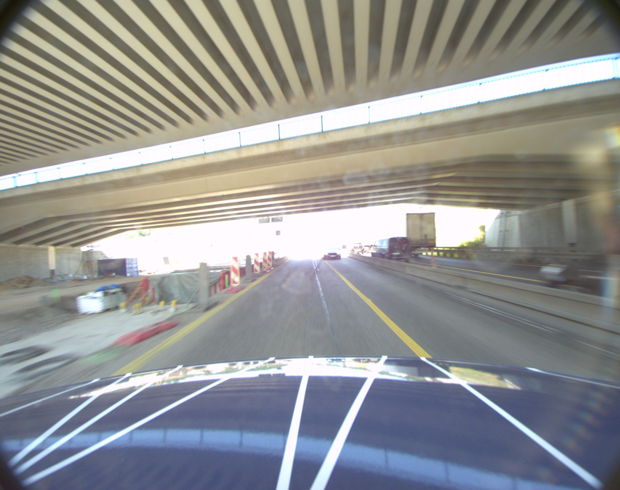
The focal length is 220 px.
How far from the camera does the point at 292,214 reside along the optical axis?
70.9 feet

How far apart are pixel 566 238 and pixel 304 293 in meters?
19.0

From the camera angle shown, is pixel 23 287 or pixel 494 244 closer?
pixel 23 287

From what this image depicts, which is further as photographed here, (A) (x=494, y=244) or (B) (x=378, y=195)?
(A) (x=494, y=244)

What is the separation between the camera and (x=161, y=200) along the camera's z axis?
48.9 feet

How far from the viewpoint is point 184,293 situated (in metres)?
10.1

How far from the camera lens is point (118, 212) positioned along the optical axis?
18.2 meters

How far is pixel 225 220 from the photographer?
2358cm

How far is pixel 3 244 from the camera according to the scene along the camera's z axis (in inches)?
848

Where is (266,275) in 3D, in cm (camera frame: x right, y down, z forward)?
(-259, 163, 1252)

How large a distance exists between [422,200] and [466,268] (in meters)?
8.97

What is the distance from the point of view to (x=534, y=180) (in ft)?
42.6

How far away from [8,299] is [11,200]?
36.0 ft

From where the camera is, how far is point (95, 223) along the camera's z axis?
2057 cm

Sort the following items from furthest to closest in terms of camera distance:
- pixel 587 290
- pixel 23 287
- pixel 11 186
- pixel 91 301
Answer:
pixel 11 186
pixel 23 287
pixel 91 301
pixel 587 290

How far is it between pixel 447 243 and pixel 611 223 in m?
12.7

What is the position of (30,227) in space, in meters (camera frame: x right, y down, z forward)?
(-26.61, -1.91, 20.68)

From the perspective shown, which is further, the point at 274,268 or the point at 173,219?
the point at 173,219

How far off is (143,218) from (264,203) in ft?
39.3

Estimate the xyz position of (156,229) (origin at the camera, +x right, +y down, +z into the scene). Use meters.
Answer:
(-18.26, -2.14, 25.76)

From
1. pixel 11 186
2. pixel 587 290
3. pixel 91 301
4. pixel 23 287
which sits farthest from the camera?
pixel 11 186

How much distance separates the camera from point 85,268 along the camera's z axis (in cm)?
2962

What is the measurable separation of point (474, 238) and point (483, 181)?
33.1 ft
